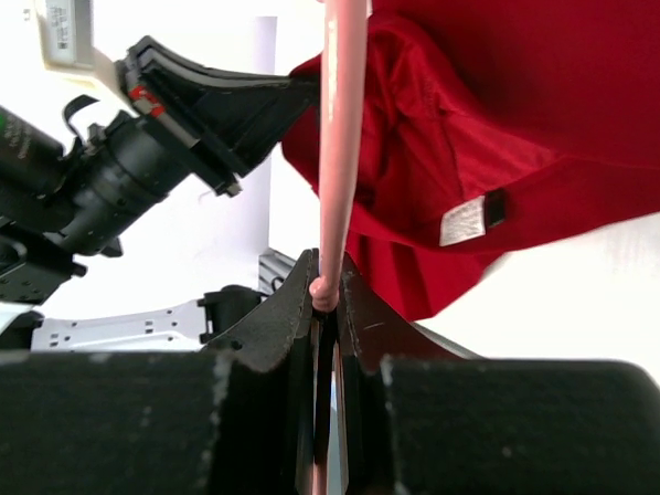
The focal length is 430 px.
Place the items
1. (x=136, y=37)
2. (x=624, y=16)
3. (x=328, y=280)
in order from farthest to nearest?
1. (x=136, y=37)
2. (x=624, y=16)
3. (x=328, y=280)

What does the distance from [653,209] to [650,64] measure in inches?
2.56

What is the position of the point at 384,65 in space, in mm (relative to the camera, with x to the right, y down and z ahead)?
(41, -135, 322)

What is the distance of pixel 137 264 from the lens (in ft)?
2.621

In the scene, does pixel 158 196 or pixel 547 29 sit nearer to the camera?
pixel 547 29

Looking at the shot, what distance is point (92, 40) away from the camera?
0.234 metres

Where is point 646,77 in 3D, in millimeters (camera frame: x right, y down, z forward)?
(144, -77, 196)

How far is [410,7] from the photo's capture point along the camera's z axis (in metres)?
0.313

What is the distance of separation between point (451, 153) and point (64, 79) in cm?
24.5

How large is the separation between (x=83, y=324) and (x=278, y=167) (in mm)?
437

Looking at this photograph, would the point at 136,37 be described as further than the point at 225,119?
Yes

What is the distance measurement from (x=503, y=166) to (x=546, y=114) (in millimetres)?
43

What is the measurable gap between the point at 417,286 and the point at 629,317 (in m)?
0.174

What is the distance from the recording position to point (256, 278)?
2.939ft

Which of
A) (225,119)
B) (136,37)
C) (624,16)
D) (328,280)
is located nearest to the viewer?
(328,280)

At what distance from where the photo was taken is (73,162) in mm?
287

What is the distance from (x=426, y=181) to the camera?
0.328 m

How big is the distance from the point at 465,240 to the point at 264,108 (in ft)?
0.552

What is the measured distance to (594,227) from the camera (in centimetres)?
22.0

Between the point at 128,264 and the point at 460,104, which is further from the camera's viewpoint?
the point at 128,264

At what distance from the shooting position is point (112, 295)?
0.787 m

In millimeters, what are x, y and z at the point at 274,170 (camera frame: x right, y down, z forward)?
(-109, -150, 844)

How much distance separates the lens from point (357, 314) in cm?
9.2
